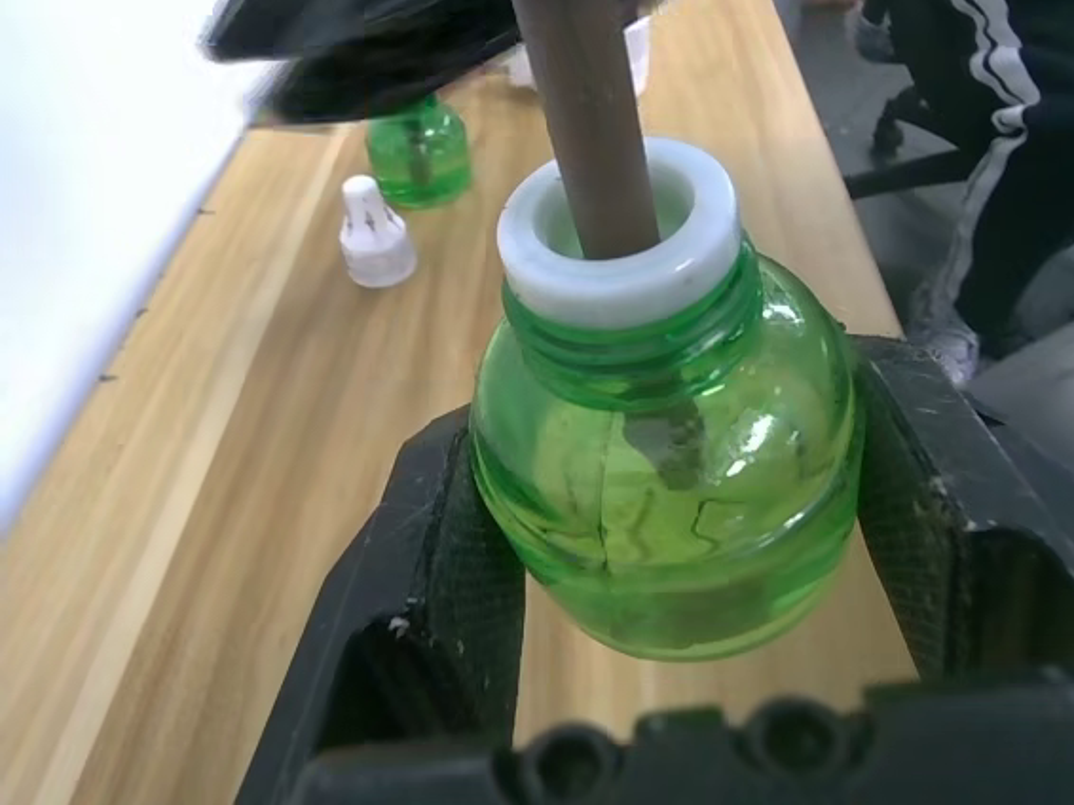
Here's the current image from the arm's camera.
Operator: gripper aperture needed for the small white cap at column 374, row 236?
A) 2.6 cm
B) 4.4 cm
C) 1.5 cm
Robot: A
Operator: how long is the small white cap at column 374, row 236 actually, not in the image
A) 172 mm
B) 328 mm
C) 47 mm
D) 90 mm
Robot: C
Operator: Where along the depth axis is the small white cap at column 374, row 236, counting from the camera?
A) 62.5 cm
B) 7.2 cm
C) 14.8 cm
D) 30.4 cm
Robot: D
